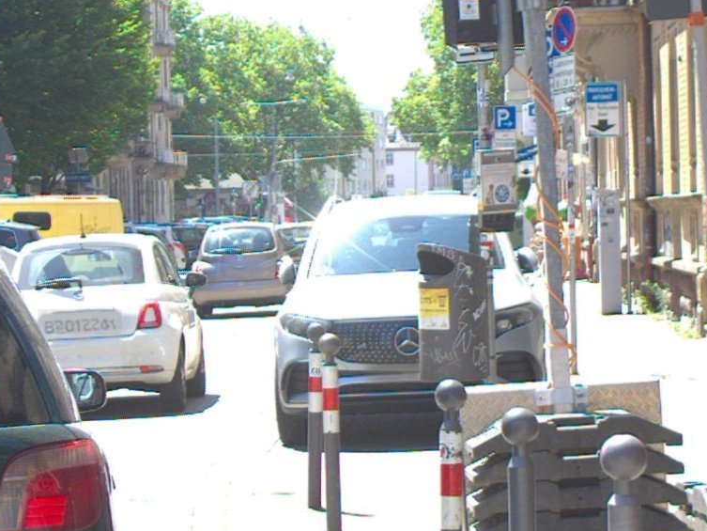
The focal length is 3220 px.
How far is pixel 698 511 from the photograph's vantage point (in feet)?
47.0

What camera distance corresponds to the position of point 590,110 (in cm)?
4733

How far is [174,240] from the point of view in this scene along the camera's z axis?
169 feet

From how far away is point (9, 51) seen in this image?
79.2 meters
